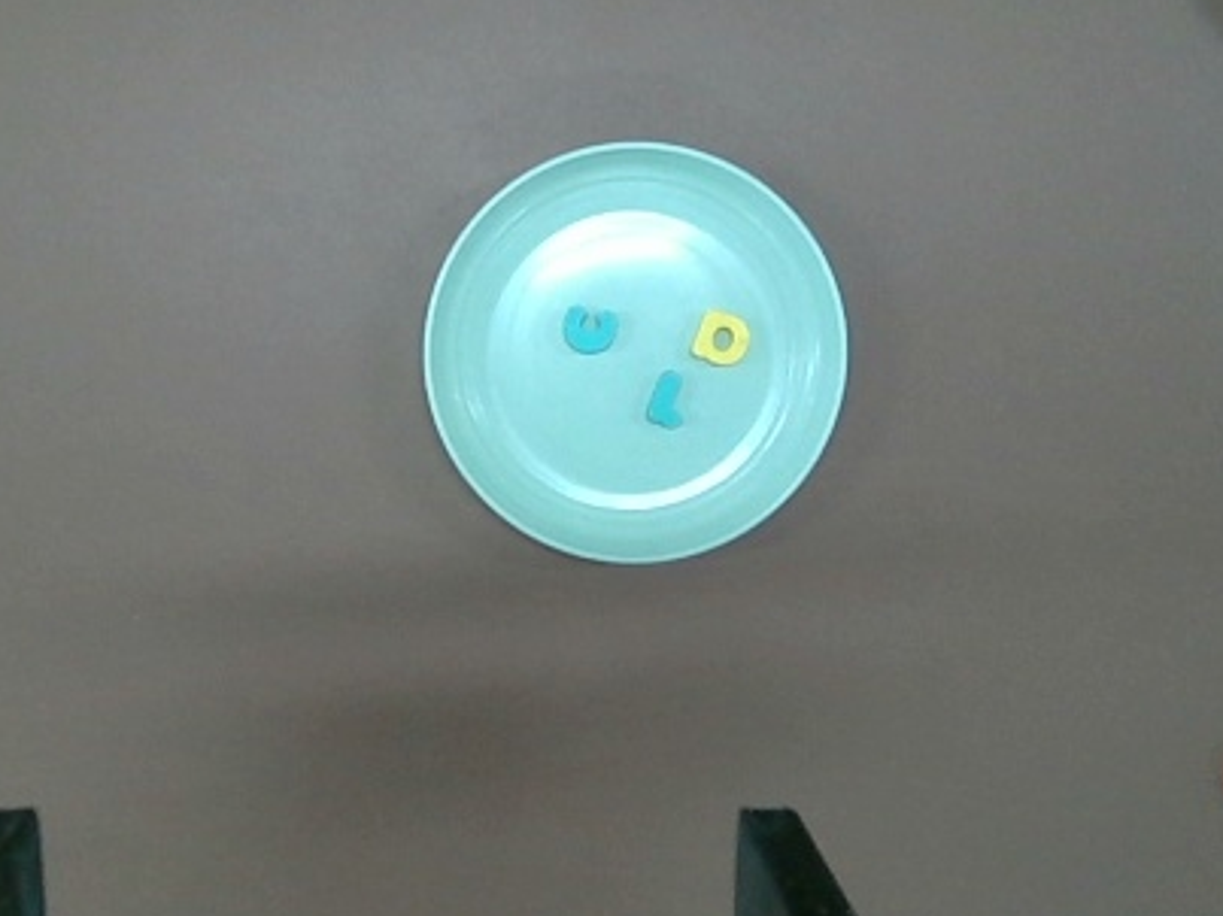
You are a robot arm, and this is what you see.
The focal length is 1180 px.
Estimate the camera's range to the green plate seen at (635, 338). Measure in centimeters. 57.0 cm
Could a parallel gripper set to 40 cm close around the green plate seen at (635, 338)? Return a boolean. true
